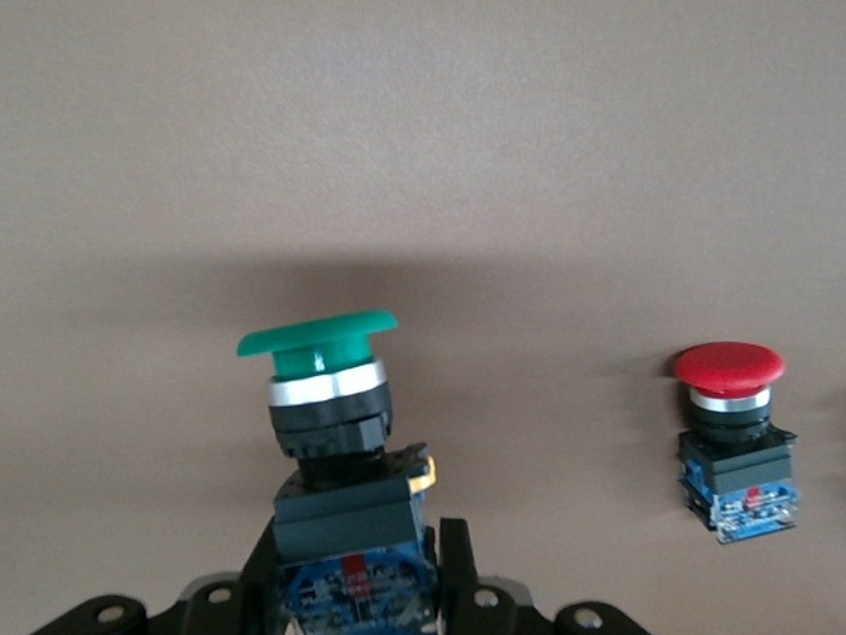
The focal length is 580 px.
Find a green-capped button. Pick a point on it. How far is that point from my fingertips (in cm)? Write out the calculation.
Where the fingertips would meet: pixel (371, 552), depth ≈ 16.4 cm
Green-capped button: pixel (307, 349), depth ≈ 13.9 cm
Forward = object depth - fingertip depth = 13.9 - 16.4 = -2.5 cm
Right of the fingertips ≈ -1.4 cm
Down from the fingertips ≈ -5.8 cm
Total distance = sqrt(forward^2 + right^2 + down^2) = sqrt((-2.5)^2 + (-1.4)^2 + (-5.8)^2) = 6.5 cm
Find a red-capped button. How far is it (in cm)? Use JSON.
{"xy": [726, 369], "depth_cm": 22.9}
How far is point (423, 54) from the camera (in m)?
0.22
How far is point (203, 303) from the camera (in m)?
0.24
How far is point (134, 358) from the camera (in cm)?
24.3
